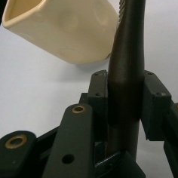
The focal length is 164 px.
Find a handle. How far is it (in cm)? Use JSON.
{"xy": [128, 72], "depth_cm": 9.0}
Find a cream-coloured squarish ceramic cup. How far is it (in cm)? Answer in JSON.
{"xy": [60, 28], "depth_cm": 15.9}
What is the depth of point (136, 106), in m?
0.095
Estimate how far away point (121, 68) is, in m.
0.090
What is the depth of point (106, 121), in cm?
8.3
